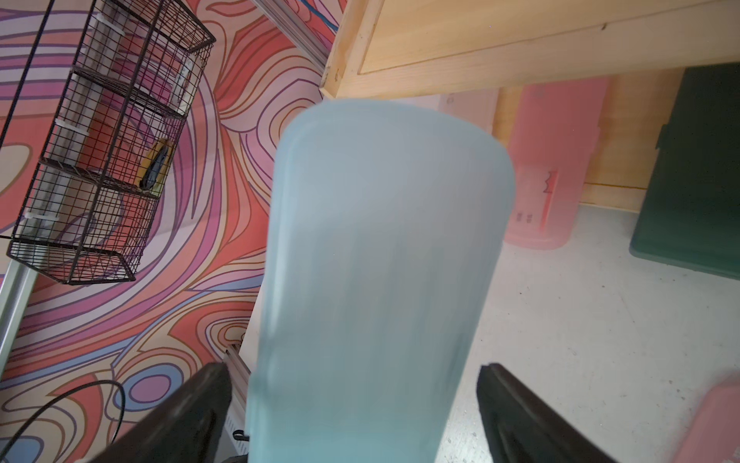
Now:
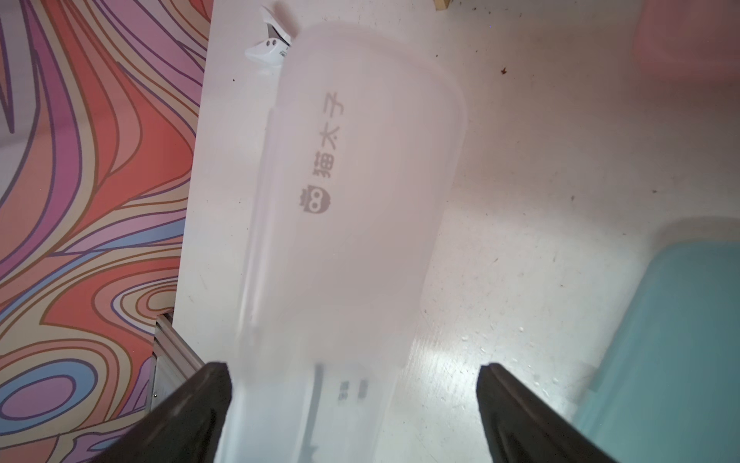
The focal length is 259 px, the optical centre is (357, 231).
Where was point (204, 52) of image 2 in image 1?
hidden
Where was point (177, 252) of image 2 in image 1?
[251, 299]
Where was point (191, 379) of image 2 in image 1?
on the gripper
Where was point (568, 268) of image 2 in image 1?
[483, 328]
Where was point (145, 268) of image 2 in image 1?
[230, 307]
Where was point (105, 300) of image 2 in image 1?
[203, 326]
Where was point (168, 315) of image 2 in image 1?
[235, 346]
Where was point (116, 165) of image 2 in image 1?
[233, 237]
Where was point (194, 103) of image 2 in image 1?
hidden
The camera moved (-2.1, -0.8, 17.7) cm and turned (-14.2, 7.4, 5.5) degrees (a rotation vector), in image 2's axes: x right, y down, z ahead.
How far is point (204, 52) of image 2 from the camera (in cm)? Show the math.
Match in image 1: hidden, so can't triangulate
Depth ≈ 43.0 cm
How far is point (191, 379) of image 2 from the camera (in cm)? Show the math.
Match in image 1: it moves with the camera, so can't triangulate
Depth ≈ 8.8 cm
